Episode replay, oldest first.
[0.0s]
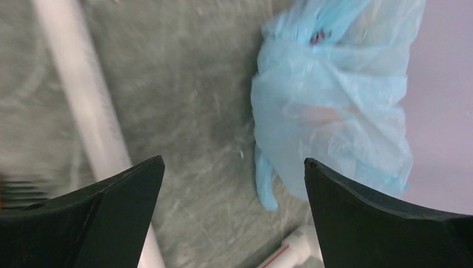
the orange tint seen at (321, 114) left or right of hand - right
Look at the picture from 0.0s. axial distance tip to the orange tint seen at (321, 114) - 6cm
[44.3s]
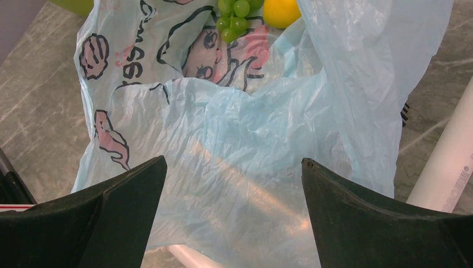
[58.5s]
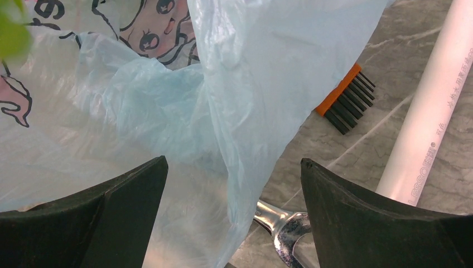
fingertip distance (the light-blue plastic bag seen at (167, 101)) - 7cm
